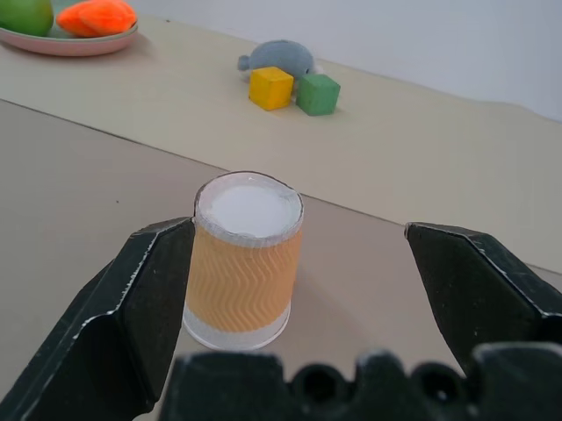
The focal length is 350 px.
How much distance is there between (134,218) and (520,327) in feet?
0.875

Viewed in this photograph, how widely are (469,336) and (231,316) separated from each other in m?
0.143

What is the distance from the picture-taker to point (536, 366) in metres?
0.050

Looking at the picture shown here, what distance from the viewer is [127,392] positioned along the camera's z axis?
0.205 feet

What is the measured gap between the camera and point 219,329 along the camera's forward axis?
202 mm

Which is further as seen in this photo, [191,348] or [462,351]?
[191,348]

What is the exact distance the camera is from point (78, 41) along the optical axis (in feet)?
1.517

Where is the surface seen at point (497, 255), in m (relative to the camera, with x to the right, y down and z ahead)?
(0.045, 0.010, 0.070)

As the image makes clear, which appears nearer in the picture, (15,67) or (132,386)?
(132,386)

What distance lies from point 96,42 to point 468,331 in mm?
558

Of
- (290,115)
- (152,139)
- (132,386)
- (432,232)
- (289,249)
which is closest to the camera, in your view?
(132,386)

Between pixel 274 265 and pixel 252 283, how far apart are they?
0.60 inches

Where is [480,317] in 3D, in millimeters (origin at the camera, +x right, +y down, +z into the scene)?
(42, 22, 70)

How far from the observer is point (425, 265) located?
0.302 feet

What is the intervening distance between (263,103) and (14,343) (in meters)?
0.377

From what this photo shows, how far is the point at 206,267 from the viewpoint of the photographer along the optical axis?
18.2 centimetres

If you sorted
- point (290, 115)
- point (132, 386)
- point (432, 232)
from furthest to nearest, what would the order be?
1. point (290, 115)
2. point (432, 232)
3. point (132, 386)

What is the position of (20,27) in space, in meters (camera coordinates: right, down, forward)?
(-0.343, -0.243, 0.464)

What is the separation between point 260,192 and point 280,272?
46mm

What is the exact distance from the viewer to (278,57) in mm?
495

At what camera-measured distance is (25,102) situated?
1.264 ft

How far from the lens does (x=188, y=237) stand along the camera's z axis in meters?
0.095

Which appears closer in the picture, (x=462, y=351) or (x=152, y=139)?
(x=462, y=351)
